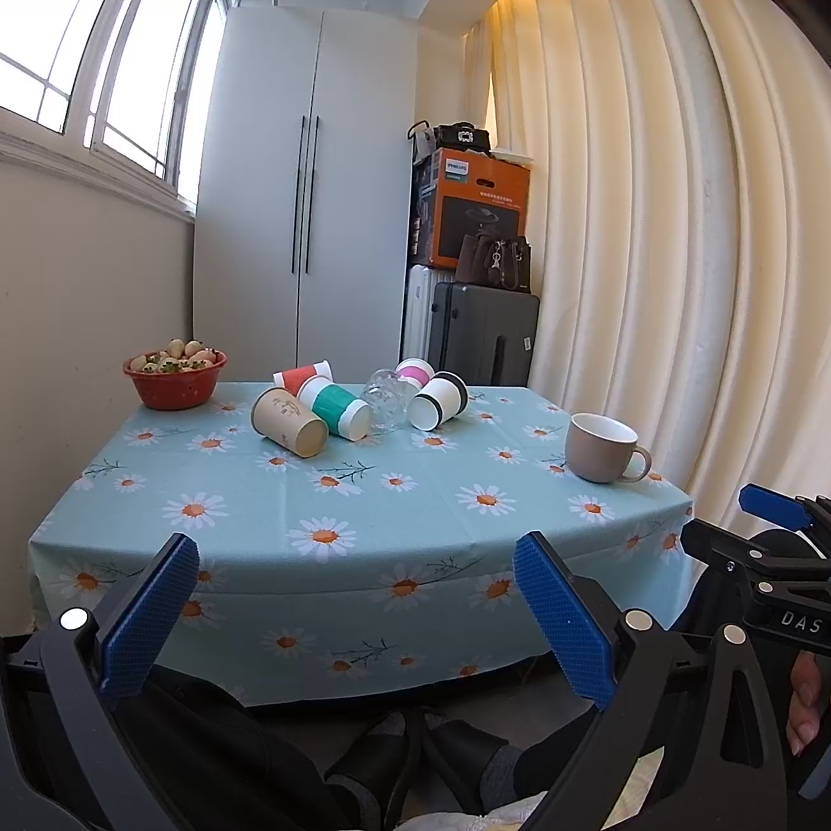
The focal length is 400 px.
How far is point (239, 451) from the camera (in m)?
0.491
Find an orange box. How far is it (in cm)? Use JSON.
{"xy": [465, 192], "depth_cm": 141.7}
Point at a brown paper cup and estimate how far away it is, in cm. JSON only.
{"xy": [280, 417], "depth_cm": 48.0}
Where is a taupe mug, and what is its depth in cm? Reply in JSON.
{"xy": [603, 445], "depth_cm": 42.2}
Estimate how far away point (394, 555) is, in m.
0.330
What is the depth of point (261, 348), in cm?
184.4
